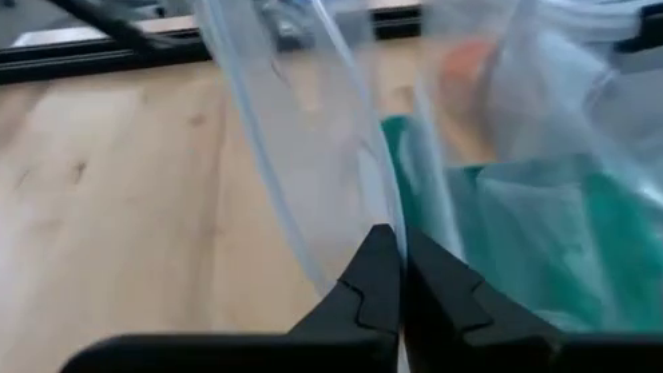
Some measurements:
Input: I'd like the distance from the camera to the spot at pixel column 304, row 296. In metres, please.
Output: 0.303 m
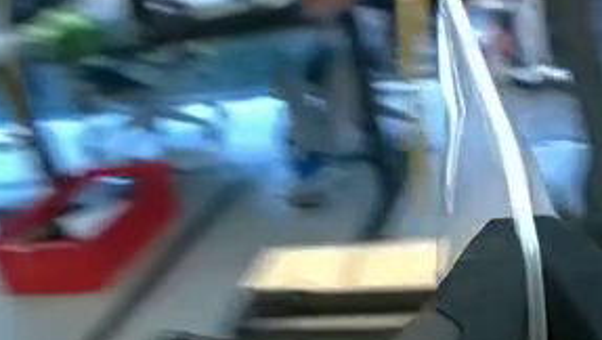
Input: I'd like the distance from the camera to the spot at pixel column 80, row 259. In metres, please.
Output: 2.286 m
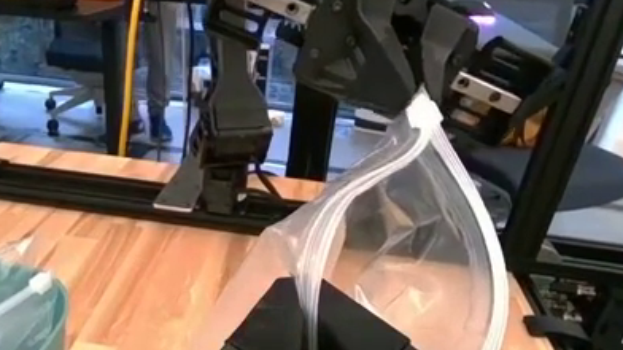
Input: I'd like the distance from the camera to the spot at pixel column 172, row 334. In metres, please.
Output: 0.460 m
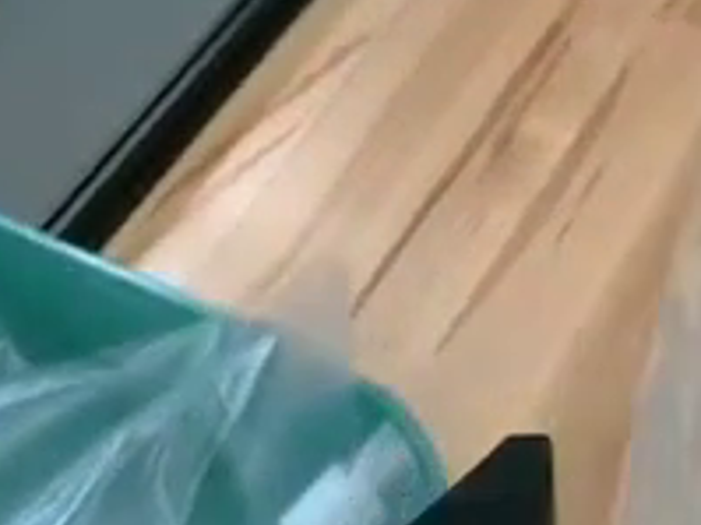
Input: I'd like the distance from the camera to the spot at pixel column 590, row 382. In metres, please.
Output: 0.335 m
